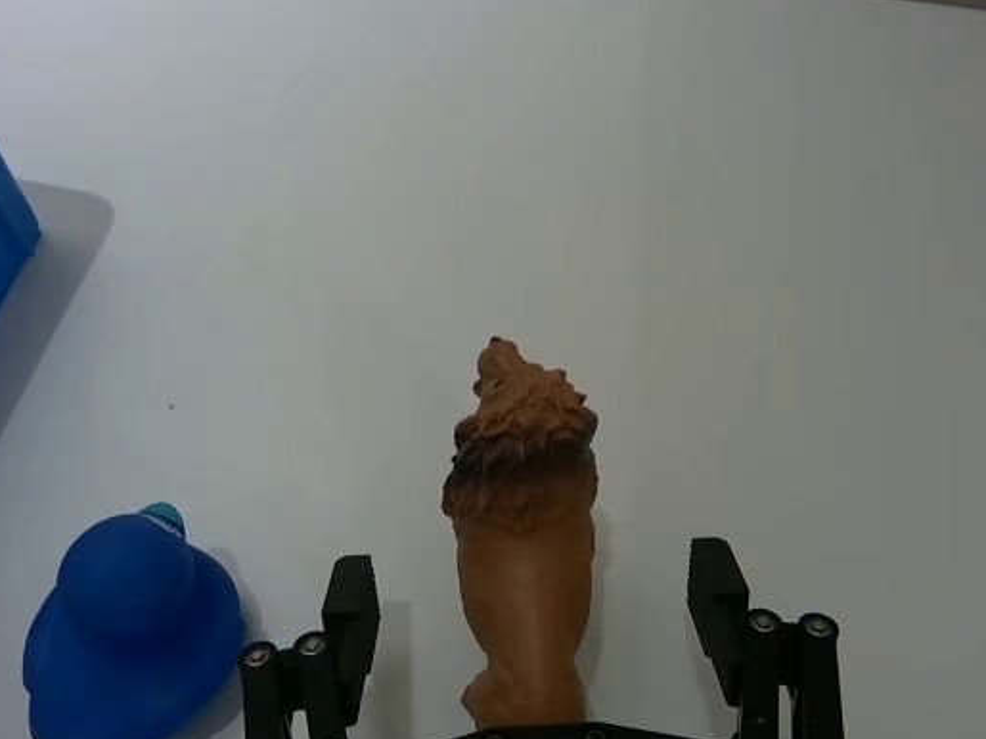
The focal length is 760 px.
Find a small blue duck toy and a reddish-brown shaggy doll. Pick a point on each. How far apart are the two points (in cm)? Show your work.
Small blue duck toy: at (127, 638), depth ≈ 15.4 cm
Reddish-brown shaggy doll: at (523, 515), depth ≈ 15.1 cm
Gap in the image plane ≈ 8.6 cm
Depth gap = 15.4 - 15.1 = 0.3 cm
Straight-line distance = √(gap in the image plane² + depth gap²) = √(8.6² + 0.3²) = 8.6 cm
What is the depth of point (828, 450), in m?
0.23
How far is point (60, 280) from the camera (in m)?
0.25
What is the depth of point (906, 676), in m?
0.20
